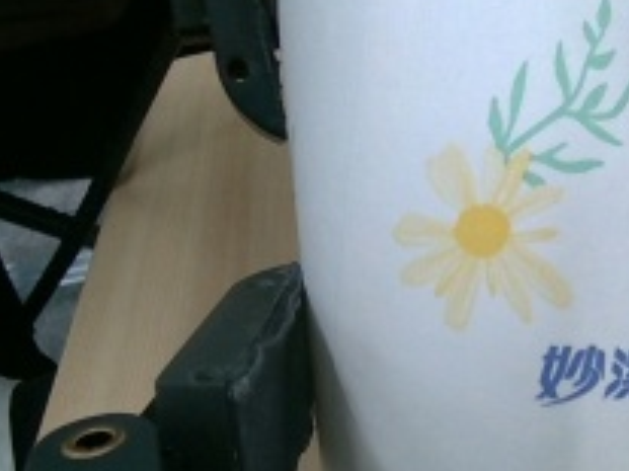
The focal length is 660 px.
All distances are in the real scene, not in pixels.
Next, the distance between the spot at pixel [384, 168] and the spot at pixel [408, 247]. about 1 centimetre
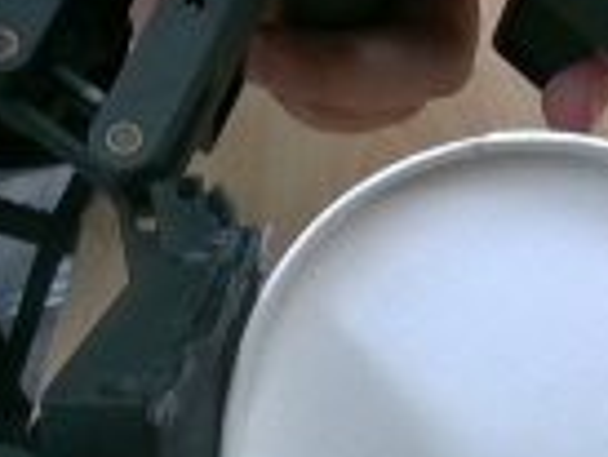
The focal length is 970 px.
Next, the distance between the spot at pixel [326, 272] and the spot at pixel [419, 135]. about 29 centimetres
